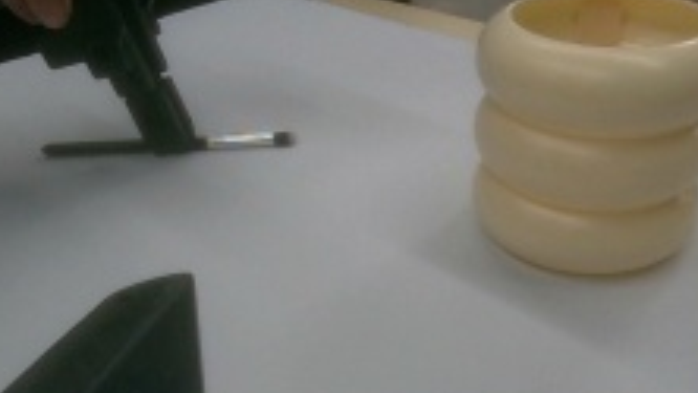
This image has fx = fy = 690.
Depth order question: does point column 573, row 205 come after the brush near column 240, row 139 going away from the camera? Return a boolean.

false

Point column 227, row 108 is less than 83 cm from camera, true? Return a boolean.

true

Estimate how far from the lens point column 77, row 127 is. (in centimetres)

45.4 cm

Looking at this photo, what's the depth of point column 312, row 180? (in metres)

0.379 m

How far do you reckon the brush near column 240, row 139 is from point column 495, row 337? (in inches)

8.5 in

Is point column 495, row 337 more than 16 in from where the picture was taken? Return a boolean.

false

